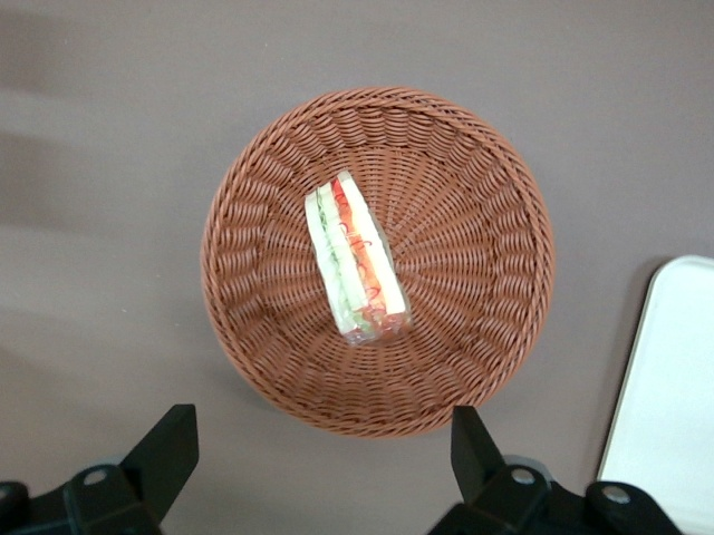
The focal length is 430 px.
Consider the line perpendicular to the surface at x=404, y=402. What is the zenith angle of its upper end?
about 56 degrees
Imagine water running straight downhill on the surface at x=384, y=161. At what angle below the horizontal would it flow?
about 5 degrees
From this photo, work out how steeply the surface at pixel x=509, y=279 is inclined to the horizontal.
about 64 degrees
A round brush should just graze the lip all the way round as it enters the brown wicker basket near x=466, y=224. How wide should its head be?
about 273 millimetres
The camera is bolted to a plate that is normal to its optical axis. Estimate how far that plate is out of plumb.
about 86 degrees
